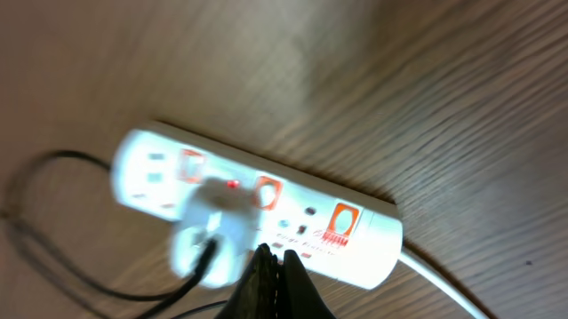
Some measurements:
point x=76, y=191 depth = 0.252 m
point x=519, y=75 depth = 0.154 m
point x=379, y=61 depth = 0.162 m
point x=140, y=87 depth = 0.194 m
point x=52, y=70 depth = 0.198 m
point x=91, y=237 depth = 0.281 m
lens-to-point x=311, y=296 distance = 0.064 m
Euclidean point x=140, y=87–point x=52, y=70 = 0.066 m
